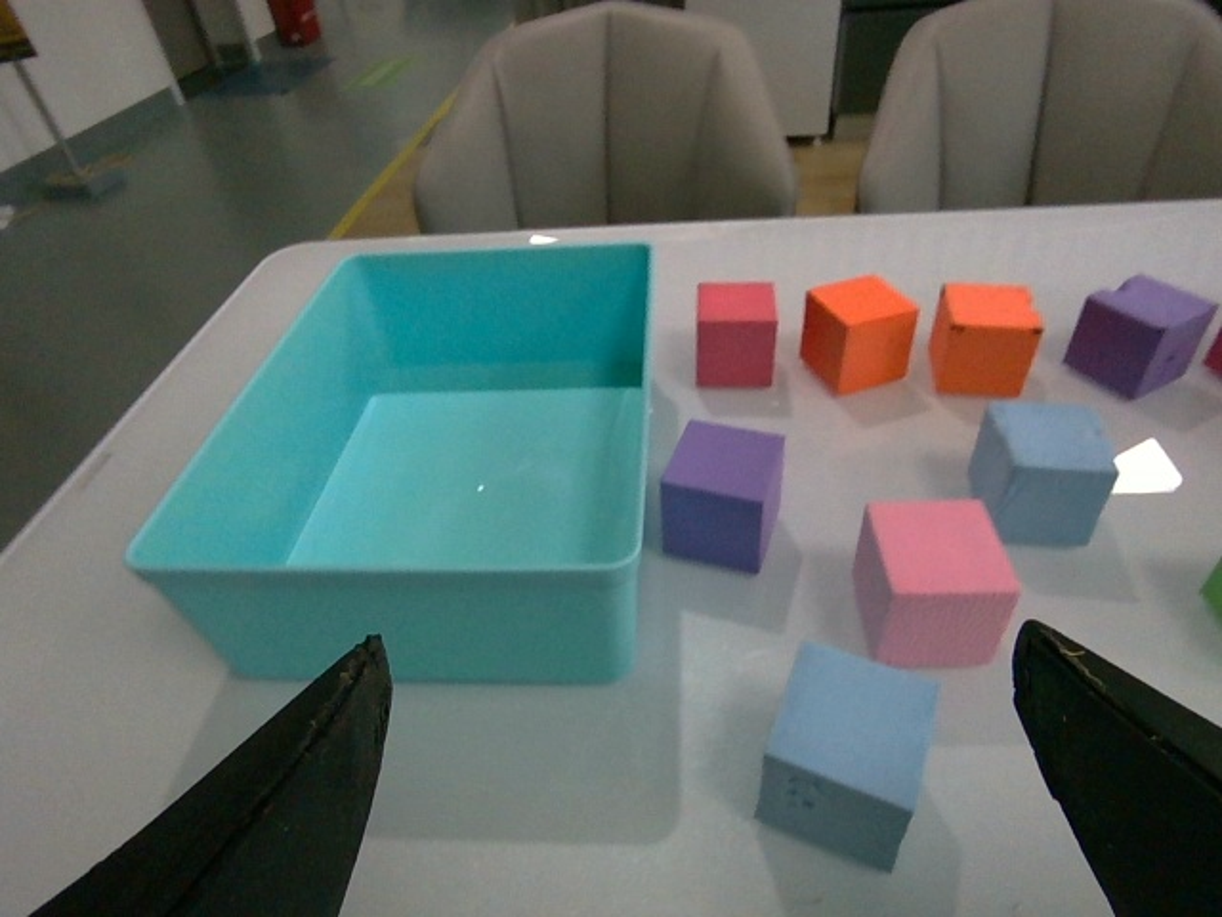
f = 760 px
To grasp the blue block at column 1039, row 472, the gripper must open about 8.3 cm.
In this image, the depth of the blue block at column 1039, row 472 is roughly 40.9 cm.
